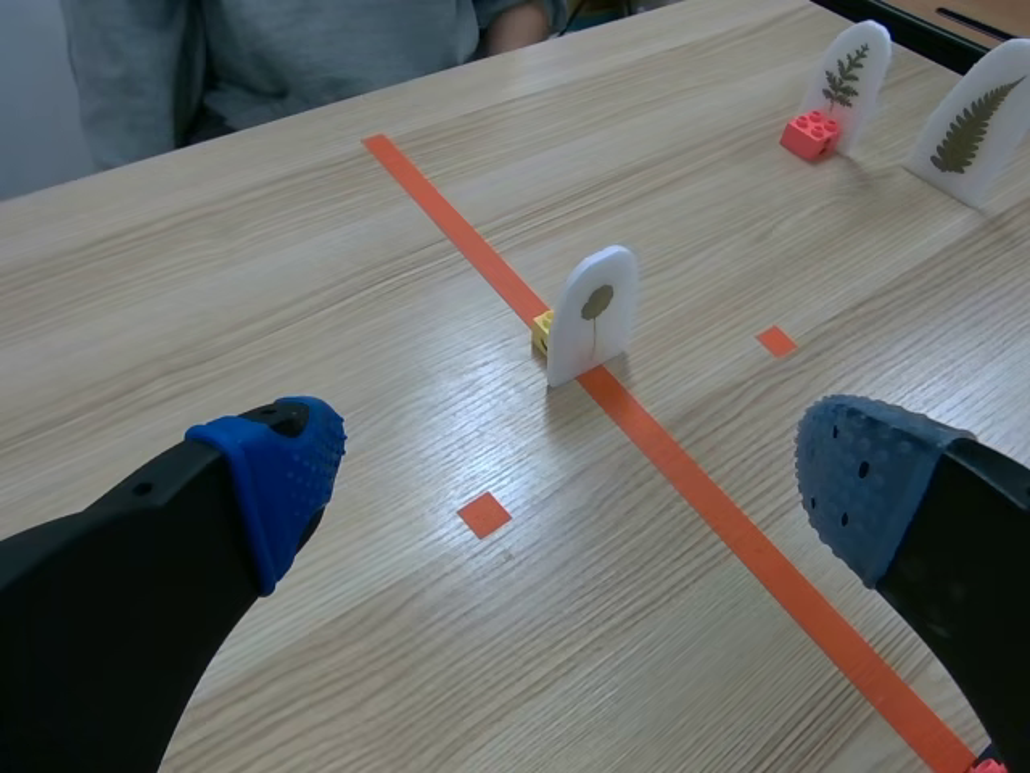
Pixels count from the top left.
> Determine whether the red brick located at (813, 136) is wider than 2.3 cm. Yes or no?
yes
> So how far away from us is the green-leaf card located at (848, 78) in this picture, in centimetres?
46.1 cm
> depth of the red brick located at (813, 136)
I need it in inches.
18.9 in
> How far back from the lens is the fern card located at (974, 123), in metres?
0.434 m
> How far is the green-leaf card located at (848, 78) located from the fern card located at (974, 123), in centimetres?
9.0 cm
